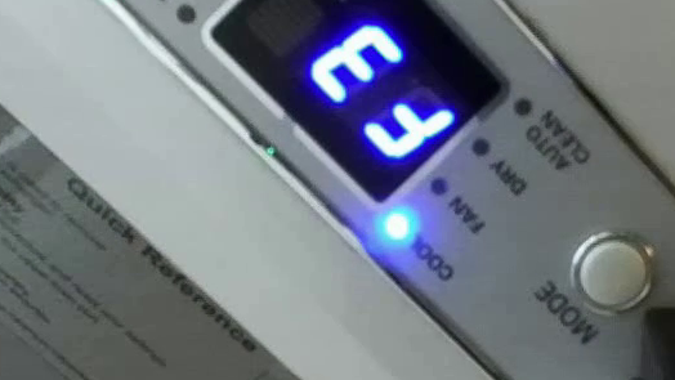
> What's the camera's distance to the spot at pixel (112, 111) (inches)? A rough figure will do.
7 inches, roughly.
> I want to know how far the spot at pixel (255, 44) is from the camera. Report lengths in inches. A rough figure will do.
Estimated at 6 inches.
> How far off is the spot at pixel (465, 235) from the spot at pixel (255, 44) (inches)? A rough figure will do.
That's roughly 2 inches.
> Distance of the spot at pixel (121, 7) relative to the spot at pixel (298, 254) (inches)? A rough figure will do.
It comes to 2 inches.
> camera to the spot at pixel (465, 235) distance pls
Report lengths in inches. A rough figure will do.
Maybe 6 inches.
